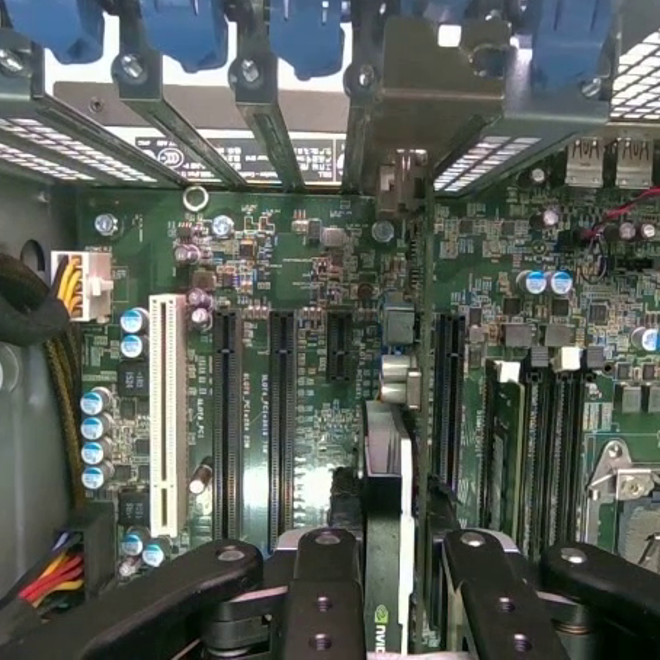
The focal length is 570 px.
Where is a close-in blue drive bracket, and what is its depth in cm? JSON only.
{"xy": [307, 35], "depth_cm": 9.0}
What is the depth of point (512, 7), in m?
0.10
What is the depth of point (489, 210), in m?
0.21
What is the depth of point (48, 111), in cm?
10.8
